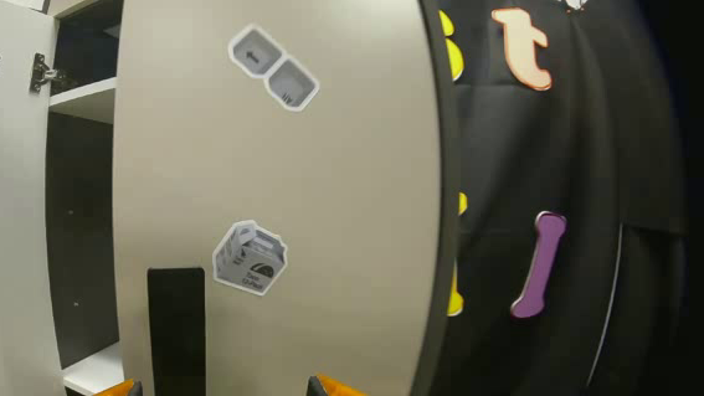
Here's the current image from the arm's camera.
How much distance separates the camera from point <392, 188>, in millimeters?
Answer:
~299 millimeters.
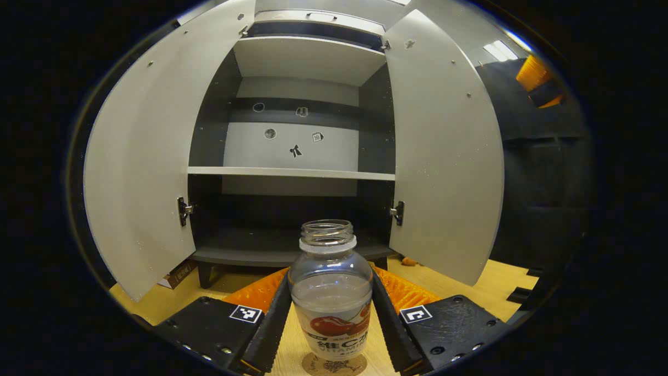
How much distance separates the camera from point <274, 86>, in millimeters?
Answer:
~525 millimeters.
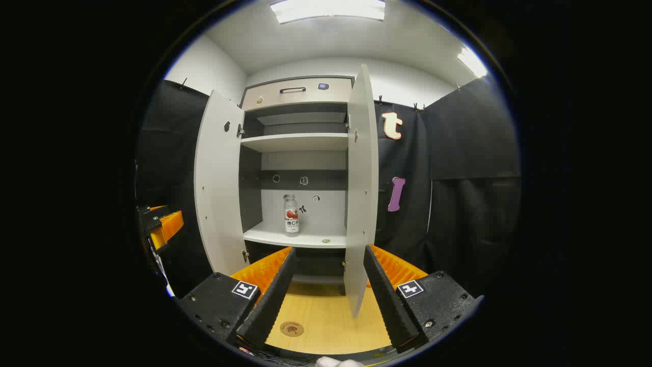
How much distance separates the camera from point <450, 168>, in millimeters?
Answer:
~849 millimeters.
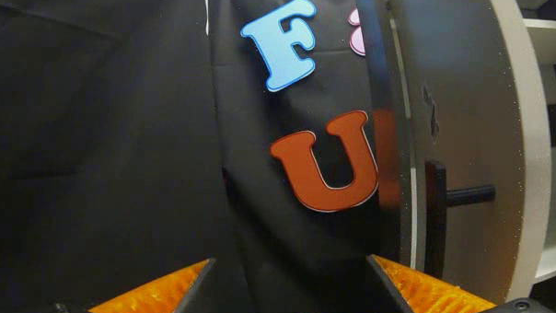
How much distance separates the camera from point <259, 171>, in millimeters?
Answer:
~950 millimeters.
